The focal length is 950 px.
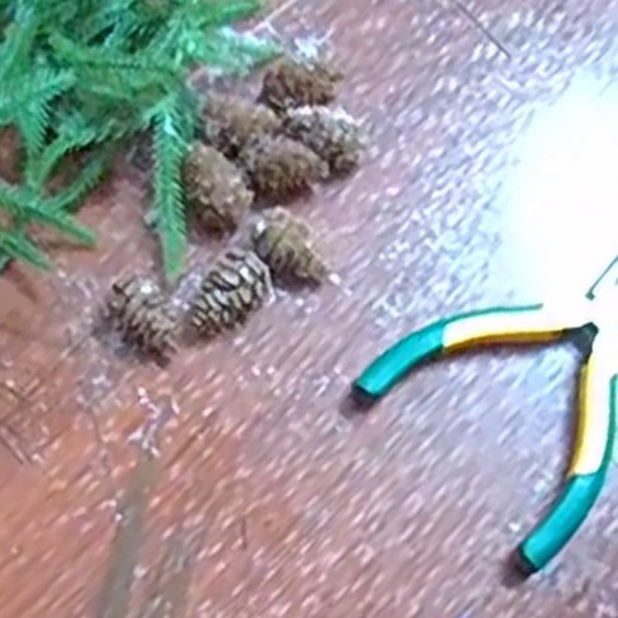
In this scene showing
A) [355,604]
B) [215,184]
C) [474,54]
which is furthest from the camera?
[474,54]

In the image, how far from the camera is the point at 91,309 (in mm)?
395

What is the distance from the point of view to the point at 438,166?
0.423 meters

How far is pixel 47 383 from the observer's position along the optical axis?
1.261 ft

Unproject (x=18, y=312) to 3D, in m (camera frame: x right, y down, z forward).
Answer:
(-0.120, 0.001, 0.394)

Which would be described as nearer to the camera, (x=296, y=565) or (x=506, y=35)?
(x=296, y=565)

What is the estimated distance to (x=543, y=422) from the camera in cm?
37.9

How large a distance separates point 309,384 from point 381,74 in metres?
0.154

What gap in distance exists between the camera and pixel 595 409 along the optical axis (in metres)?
0.377

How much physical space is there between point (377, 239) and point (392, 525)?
0.396ft

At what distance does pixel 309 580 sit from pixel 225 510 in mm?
42

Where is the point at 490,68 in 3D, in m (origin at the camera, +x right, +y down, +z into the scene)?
(0.086, -0.113, 0.447)

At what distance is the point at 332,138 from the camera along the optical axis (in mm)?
404

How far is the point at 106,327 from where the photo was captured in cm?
39.2

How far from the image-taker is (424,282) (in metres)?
0.402

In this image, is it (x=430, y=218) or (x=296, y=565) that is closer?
(x=296, y=565)

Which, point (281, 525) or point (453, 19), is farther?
point (453, 19)

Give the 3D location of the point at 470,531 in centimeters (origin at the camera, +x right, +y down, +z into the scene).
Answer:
(6.2, 8.5, 36.6)

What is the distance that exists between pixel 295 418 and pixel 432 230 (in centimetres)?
10.1

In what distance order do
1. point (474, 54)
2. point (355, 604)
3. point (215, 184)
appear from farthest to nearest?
point (474, 54)
point (215, 184)
point (355, 604)

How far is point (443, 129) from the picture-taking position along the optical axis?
43.2 cm

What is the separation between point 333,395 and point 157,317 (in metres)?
0.077

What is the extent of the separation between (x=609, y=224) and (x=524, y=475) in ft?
0.396
